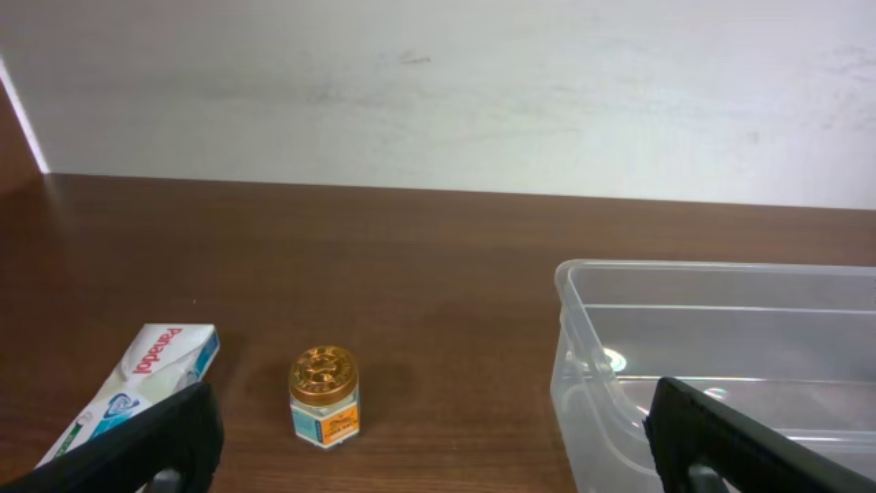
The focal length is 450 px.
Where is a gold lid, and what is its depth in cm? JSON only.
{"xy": [323, 374], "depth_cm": 25.8}
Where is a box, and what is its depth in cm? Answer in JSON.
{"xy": [171, 351], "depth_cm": 29.2}
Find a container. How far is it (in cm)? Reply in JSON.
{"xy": [758, 330], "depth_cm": 30.9}
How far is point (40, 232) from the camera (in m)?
0.482
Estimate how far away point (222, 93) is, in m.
0.575
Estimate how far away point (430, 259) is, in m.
0.469
